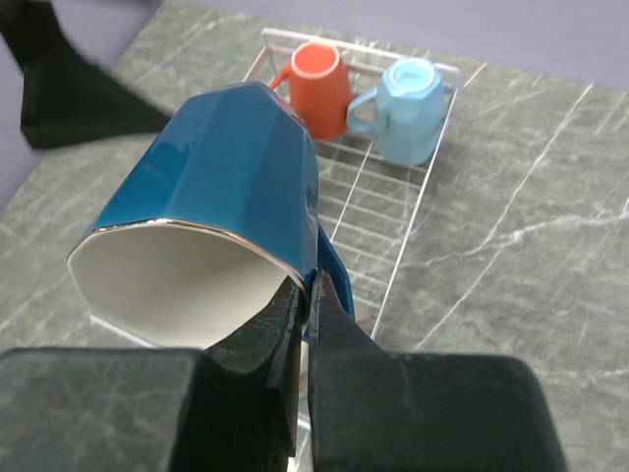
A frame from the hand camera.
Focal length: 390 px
Q: What's the minimum gripper opening that fits around the light blue mug located at (407, 123)? Answer in centimeters. Roughly is fine. Reply in plain English.
A: Best guess: 11 cm.
Q: Depth of the orange mug located at (317, 76) from the viewer? Answer in centimeters. Roughly is fine. Reply in plain English.
A: I'd estimate 44 cm.
Q: Based on this photo, what's the distance between the orange mug located at (317, 76) and the dark blue mug located at (193, 245)? Answer in centimeters. Roughly is fine. Reply in plain English.
A: ~33 cm
